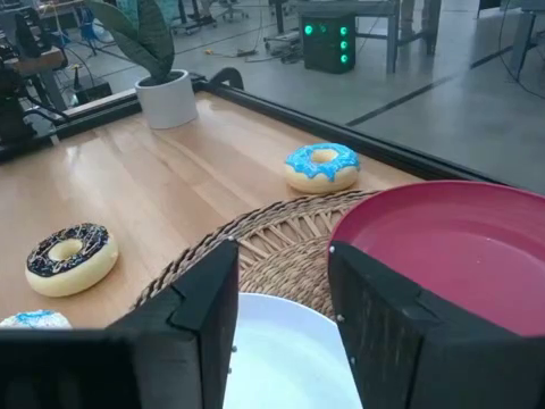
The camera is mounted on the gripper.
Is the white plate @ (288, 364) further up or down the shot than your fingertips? down
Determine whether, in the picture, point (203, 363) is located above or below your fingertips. below
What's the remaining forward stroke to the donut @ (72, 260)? 0.193 m
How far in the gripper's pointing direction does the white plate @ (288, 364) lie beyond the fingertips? 0.075 m
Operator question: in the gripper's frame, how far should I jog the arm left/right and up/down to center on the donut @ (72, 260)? 0.171 m to the left and 0.108 m down
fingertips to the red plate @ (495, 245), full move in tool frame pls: 0.179 m to the right, 0.074 m down and 0.157 m forward
